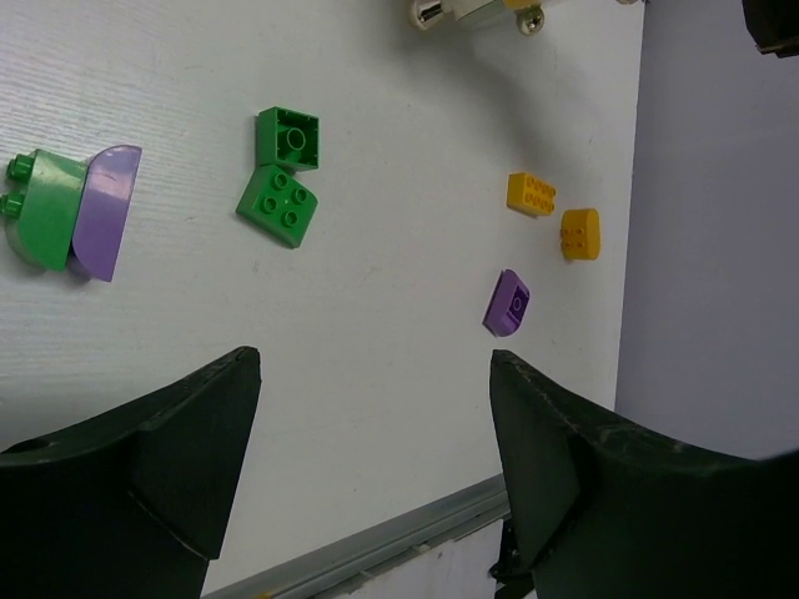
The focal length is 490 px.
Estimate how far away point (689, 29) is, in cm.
76.2
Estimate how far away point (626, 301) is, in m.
0.820
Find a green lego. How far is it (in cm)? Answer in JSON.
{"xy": [276, 202], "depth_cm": 28.6}
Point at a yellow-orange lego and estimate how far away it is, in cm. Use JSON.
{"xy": [581, 230], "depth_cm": 58.0}
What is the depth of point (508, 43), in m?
0.489
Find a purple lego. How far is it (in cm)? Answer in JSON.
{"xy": [512, 293], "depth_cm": 48.6}
